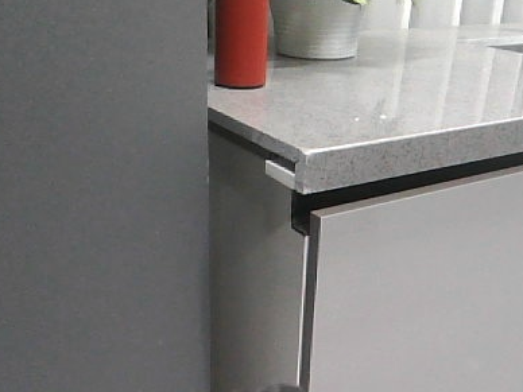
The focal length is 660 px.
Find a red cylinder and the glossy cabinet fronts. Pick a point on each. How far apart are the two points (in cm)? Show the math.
Red cylinder: at (243, 8), depth ≈ 79.8 cm
Glossy cabinet fronts: at (438, 346), depth ≈ 84.9 cm
Gap across the image ≈ 48.4 cm
Depth gap = 84.9 - 79.8 = 5.1 cm
Total distance = √(gap across the image² + depth gap²) = √(48.4² + 5.1²) = 48.7 cm
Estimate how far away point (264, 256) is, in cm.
73.6
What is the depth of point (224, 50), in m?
0.836
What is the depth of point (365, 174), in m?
0.653
